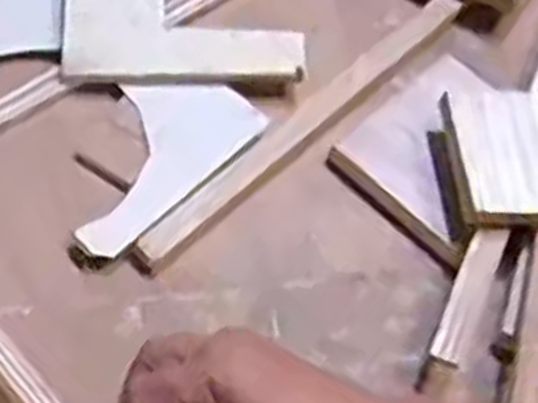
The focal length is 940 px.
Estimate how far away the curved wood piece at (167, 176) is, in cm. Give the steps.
Endpoints: (74, 242), (243, 95)
True size ~ 14.4 cm
Apparent size = sqrt((243 - 74)**2 + (242 - 95)**2) = 224 px
Distance from the camera = focal length * true size / apparent size = 940 * 14.4 / 224 = 60.4 cm
